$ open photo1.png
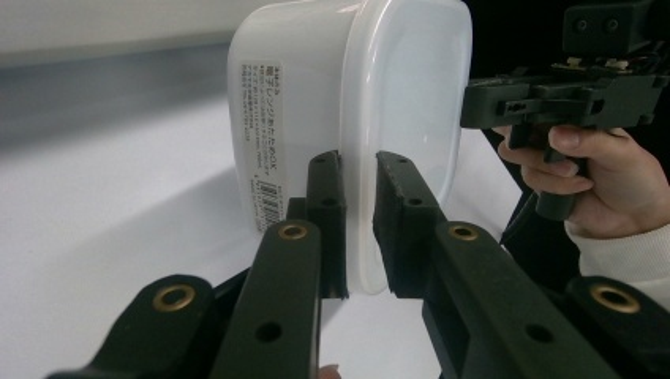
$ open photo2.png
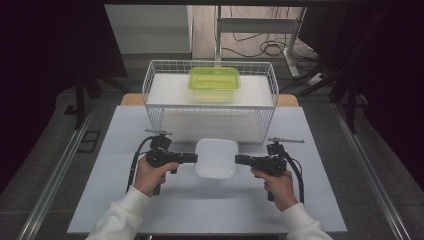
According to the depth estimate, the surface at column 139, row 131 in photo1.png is 0.197 metres from the camera.
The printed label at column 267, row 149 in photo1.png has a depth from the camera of 0.157 metres.
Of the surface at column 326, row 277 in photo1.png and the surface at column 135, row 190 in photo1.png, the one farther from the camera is the surface at column 135, row 190 in photo1.png.
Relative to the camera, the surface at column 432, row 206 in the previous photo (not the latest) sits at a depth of 0.080 metres.
